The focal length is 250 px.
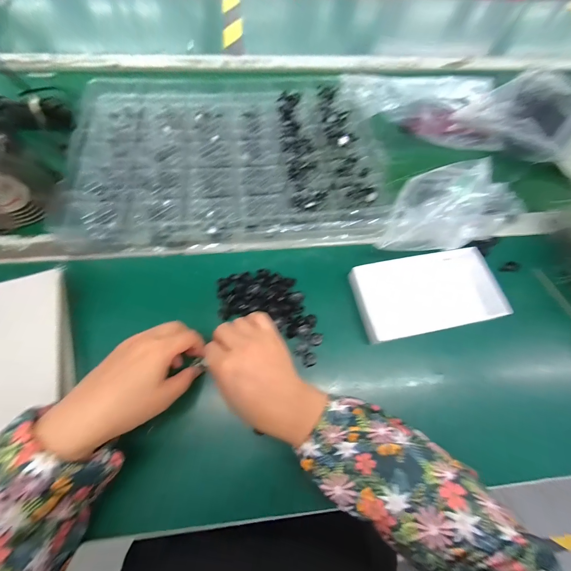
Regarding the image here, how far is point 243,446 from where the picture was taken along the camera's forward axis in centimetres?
31.2

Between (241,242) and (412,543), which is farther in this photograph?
(241,242)

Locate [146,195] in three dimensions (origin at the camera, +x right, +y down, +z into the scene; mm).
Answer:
(-187, -122, 342)

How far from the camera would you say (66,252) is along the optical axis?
33.4 centimetres

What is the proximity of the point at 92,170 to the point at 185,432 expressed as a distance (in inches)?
14.68

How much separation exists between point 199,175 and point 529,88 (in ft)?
1.964

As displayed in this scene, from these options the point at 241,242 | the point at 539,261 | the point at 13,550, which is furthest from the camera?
the point at 539,261

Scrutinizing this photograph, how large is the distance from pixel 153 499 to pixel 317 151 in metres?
0.488

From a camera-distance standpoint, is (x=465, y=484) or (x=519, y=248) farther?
(x=519, y=248)

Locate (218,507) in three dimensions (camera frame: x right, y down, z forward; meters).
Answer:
(-0.074, 0.245, 0.281)

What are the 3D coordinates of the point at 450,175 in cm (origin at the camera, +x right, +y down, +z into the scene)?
(19.3, -12.8, 29.7)

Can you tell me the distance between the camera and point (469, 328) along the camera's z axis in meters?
0.609

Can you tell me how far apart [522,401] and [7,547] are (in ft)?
3.574

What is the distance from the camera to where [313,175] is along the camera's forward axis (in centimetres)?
37.5

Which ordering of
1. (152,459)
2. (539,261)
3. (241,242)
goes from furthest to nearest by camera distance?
(539,261), (241,242), (152,459)

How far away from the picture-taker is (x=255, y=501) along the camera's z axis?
0.941 ft

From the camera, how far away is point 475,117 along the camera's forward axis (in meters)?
0.451

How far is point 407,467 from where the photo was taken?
0.699 ft

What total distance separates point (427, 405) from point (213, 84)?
1168 millimetres

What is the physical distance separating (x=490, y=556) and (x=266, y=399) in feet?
0.632

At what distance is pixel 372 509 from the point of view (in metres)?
0.205

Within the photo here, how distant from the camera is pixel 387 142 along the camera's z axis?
536 millimetres

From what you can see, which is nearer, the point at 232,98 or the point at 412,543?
the point at 412,543
